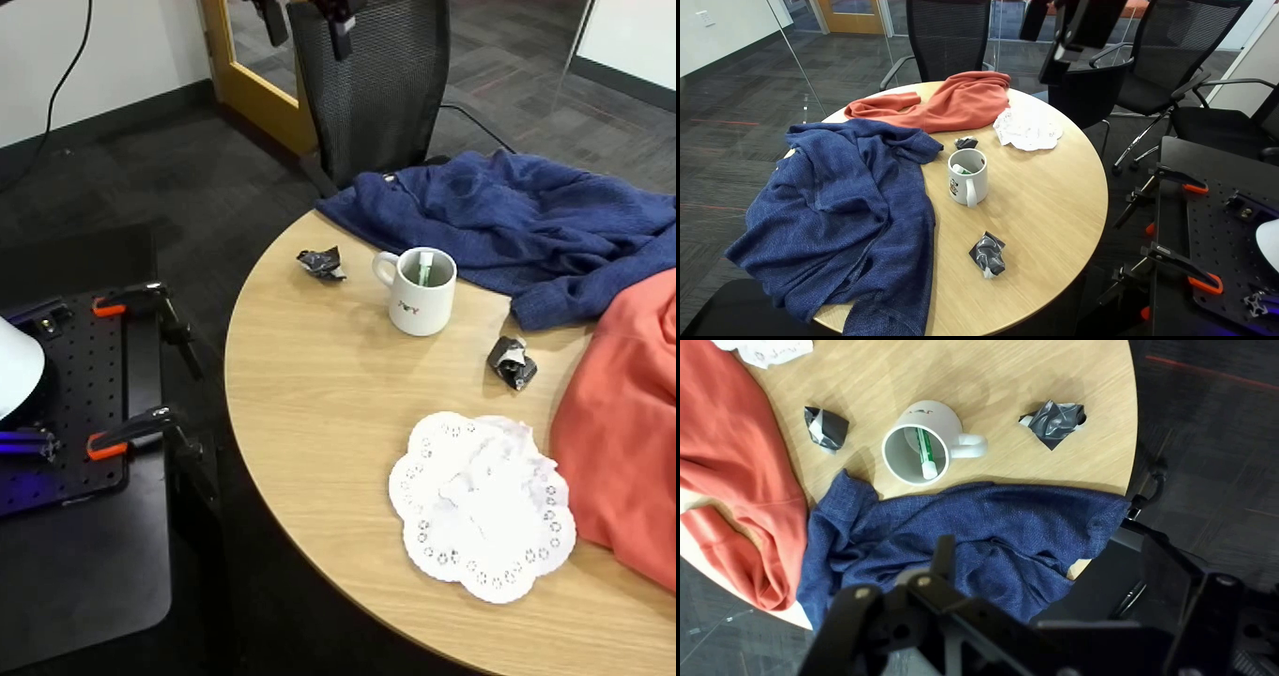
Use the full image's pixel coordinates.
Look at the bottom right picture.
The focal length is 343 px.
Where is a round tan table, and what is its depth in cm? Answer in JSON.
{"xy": [980, 377], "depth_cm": 49.0}
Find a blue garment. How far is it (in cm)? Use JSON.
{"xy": [984, 526], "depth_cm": 59.4}
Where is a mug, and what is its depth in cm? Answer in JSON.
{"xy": [940, 416], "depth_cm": 46.9}
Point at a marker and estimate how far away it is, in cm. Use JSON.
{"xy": [925, 452], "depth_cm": 46.8}
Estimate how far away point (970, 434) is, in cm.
53.4
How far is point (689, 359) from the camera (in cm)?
49.0
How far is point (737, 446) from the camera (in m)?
0.544
